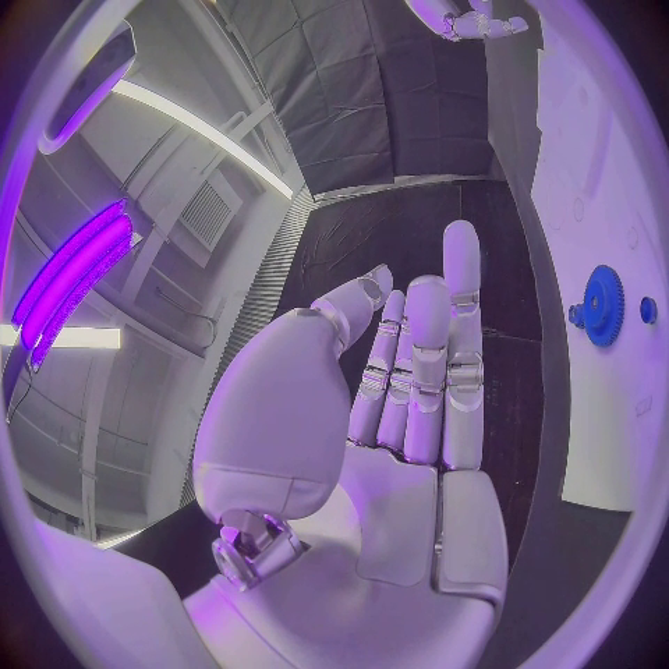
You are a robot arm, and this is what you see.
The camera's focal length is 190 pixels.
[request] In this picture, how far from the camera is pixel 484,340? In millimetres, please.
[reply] Its depth is about 629 mm.
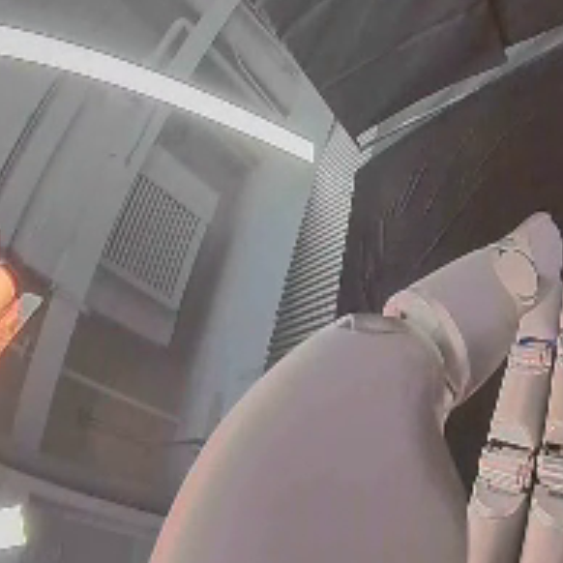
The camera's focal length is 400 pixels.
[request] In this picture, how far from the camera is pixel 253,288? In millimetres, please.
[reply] Its depth is about 1857 mm.
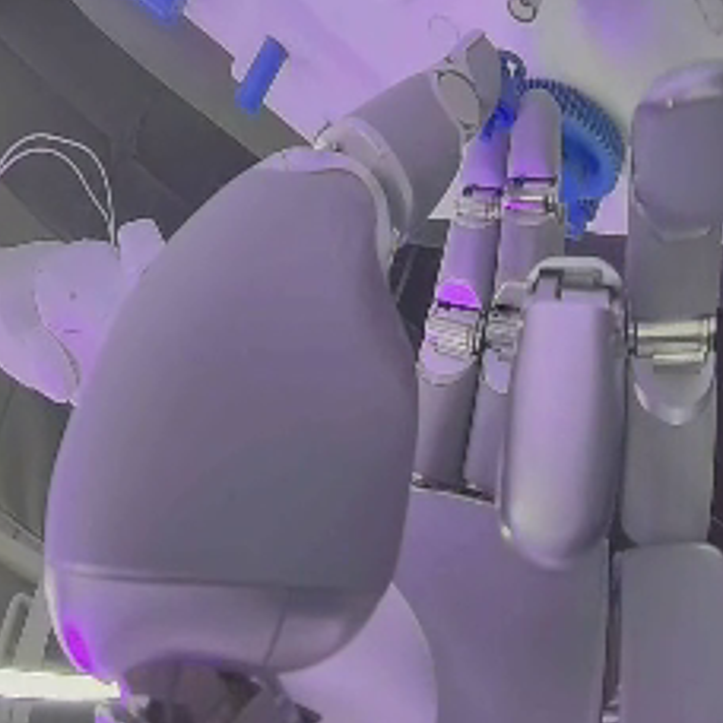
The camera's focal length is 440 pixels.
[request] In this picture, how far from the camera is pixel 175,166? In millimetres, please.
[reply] Its depth is about 1099 mm.
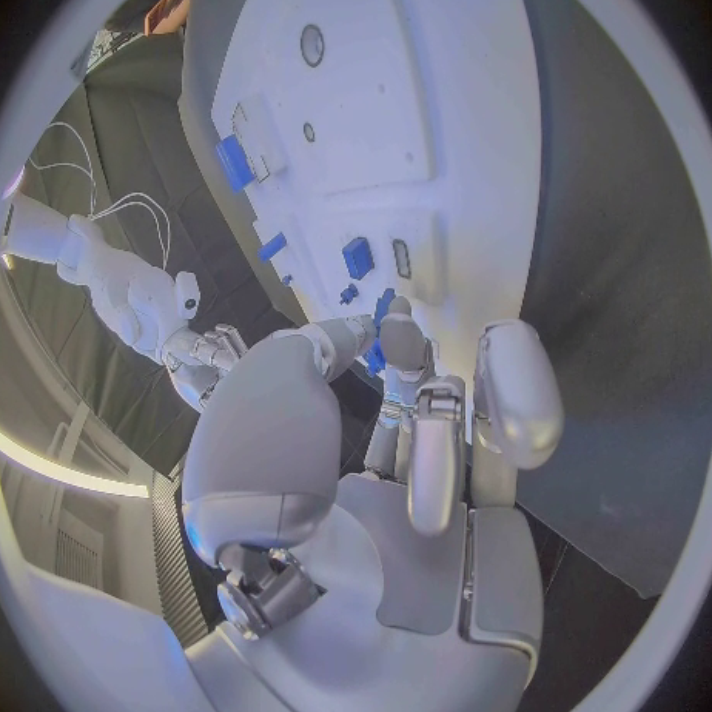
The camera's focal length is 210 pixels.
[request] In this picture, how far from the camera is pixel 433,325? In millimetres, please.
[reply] Its depth is about 165 mm.
